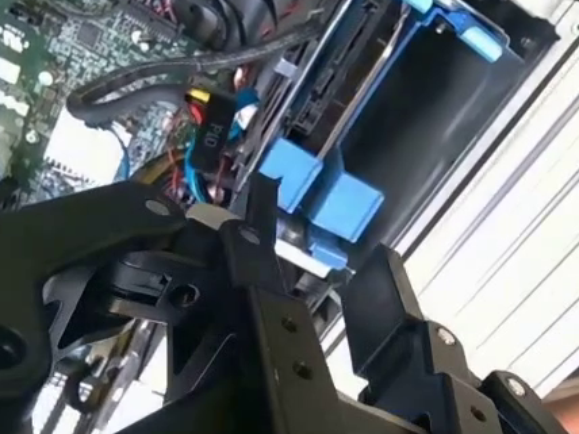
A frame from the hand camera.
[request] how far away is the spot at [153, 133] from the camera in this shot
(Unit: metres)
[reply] 0.353 m
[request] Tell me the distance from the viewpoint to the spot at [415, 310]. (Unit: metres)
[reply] 0.129 m
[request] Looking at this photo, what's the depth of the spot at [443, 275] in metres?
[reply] 0.422 m
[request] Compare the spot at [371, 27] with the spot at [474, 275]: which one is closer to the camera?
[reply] The spot at [371, 27]
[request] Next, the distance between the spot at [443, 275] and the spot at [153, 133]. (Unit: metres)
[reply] 0.243 m
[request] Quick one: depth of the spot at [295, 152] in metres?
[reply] 0.216 m
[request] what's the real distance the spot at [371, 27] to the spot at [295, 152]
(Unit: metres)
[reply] 0.054 m
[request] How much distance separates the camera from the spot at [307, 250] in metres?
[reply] 0.238 m
